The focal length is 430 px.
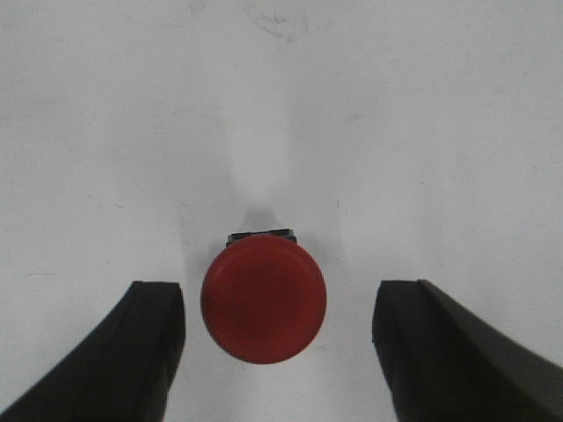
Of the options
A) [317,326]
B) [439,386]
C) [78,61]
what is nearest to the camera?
[439,386]

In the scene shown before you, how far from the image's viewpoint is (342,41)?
0.703 ft

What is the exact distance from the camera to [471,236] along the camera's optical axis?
219mm

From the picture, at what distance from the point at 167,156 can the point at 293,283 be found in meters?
0.102

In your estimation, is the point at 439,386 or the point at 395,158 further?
the point at 395,158

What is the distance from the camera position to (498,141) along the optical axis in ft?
0.726

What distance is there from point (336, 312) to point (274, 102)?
0.353ft

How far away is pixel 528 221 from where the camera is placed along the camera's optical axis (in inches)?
8.71

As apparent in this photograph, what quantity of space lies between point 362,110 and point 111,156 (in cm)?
12.3

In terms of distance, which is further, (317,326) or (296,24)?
(296,24)

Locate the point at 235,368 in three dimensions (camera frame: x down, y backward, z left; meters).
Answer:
(0.083, -0.210, 0.022)

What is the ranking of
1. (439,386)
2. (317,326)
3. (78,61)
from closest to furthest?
(439,386) → (317,326) → (78,61)

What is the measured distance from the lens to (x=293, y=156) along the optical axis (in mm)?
214

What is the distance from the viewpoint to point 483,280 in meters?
0.219

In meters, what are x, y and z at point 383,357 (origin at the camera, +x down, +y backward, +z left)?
(0.041, -0.112, -0.026)

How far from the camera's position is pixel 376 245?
0.216m

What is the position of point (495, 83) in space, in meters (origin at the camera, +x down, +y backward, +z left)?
(-0.057, -0.222, -0.109)

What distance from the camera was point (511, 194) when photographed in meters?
0.221

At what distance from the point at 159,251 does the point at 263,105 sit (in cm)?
8.7

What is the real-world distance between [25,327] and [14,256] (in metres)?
0.033

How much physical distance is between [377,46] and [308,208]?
8.7 centimetres

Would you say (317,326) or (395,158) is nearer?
(317,326)

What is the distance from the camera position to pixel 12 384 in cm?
20.1
